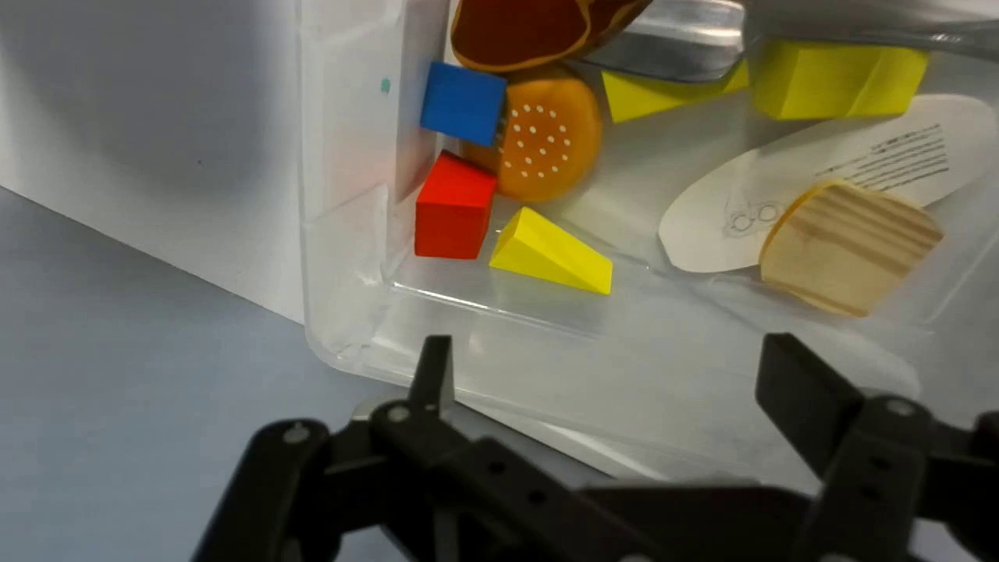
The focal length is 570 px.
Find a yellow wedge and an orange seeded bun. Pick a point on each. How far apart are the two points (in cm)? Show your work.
Yellow wedge: pixel (549, 253), depth: about 29.9 cm
Orange seeded bun: pixel (549, 145), depth: about 27.3 cm
Gap across the image: about 5.0 cm
Depth gap = 29.9 - 27.3 = 2.6 cm
Distance = sqrt(gap across the image^2 + depth gap^2) = sqrt(5.0^2 + 2.6^2) = 5.6 cm
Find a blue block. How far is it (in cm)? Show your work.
Position in the image: (465, 104)
Edges: (425, 94), (501, 114)
Apparent size = sqrt((501 - 425)^2 + (114 - 94)^2) = 79 px
Real size: about 3.7 cm
Depth = focal length * real size / apparent size = 570 * 3.7 / 79 = 26.7 cm
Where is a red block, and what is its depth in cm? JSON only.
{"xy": [453, 208], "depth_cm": 27.1}
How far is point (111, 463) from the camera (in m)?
0.329
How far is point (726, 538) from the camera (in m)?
0.084
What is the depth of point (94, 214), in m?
0.420
